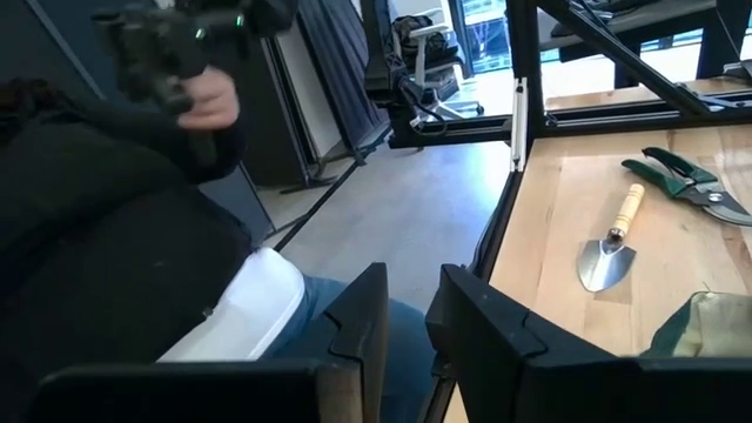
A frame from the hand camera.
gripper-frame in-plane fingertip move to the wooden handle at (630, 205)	right 275 mm, then down 90 mm
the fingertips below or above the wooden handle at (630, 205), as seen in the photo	below
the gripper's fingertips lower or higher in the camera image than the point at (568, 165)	lower
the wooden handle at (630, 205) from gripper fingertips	429 mm
